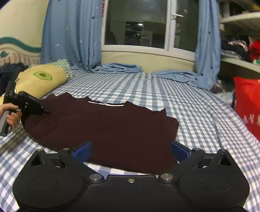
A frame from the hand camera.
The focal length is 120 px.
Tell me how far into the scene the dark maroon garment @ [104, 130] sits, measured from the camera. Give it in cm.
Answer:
about 39.2 centimeters
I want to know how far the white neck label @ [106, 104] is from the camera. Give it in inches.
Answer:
about 22.2 inches
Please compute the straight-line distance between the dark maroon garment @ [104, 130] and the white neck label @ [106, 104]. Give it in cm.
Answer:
about 20.1 centimeters
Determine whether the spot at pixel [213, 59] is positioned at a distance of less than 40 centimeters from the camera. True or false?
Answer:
false
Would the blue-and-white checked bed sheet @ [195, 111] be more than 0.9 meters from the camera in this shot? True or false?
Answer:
false
